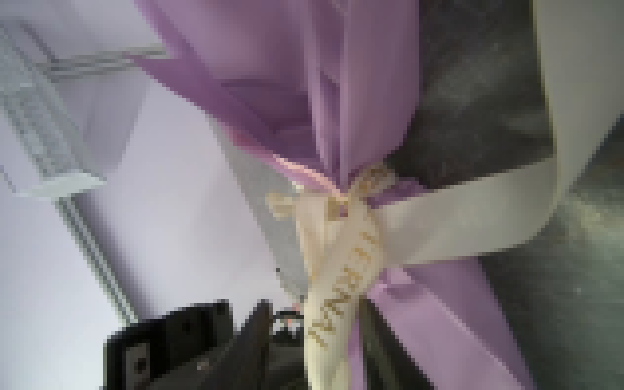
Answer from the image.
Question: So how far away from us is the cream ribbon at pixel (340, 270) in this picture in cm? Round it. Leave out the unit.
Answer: 9

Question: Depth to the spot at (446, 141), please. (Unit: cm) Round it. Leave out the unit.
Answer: 11

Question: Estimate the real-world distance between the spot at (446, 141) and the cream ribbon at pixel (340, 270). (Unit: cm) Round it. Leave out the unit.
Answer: 8

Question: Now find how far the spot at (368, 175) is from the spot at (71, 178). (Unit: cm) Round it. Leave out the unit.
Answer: 62

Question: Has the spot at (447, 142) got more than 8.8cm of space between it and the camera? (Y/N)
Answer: Y

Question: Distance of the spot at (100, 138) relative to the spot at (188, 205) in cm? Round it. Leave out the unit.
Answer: 27

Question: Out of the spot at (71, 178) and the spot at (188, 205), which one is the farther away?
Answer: spot at (188, 205)

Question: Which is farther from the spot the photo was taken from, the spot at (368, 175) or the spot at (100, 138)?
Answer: spot at (100, 138)

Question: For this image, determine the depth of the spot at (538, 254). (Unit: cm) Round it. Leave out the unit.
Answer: 10

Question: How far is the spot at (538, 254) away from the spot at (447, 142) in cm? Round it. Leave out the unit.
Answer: 6

